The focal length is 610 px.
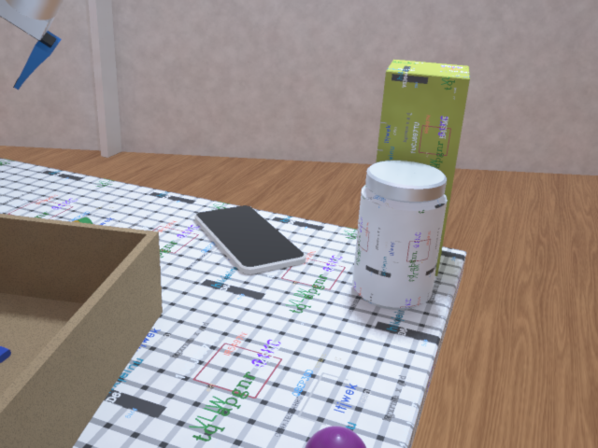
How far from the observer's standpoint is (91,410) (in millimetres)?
396

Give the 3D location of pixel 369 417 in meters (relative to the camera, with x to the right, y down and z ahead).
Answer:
(0.047, 0.130, 0.412)

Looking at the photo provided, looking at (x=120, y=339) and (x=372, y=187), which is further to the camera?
(x=372, y=187)

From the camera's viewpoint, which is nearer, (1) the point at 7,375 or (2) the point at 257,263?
(1) the point at 7,375

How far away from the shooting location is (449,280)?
23.37 inches

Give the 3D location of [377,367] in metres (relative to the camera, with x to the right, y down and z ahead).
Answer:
(0.059, 0.108, 0.463)

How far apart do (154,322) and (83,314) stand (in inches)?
5.06

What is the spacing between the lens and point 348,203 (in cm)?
270.0

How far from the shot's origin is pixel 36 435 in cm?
33.0

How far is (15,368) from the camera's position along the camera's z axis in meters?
0.436

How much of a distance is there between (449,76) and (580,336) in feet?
5.086

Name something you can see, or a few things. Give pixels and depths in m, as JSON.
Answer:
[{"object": "phone", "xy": [249, 240], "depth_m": 0.633}, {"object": "jar", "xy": [399, 233], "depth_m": 0.503}]

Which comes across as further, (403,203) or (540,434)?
(540,434)

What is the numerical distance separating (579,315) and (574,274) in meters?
0.286

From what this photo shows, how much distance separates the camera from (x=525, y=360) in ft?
5.575

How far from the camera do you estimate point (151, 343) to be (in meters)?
0.475

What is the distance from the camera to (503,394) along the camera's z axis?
5.126 ft

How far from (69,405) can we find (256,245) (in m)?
0.289
